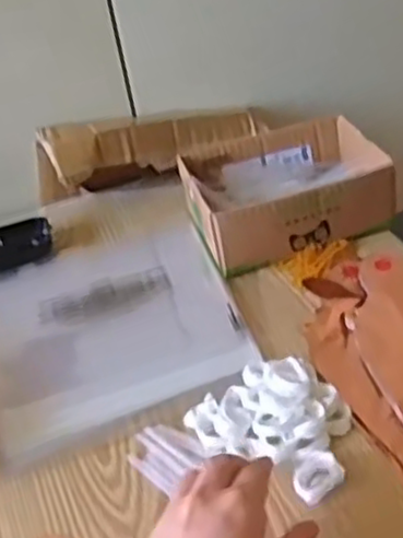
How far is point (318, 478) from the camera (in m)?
0.487
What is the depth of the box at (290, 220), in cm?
73.4
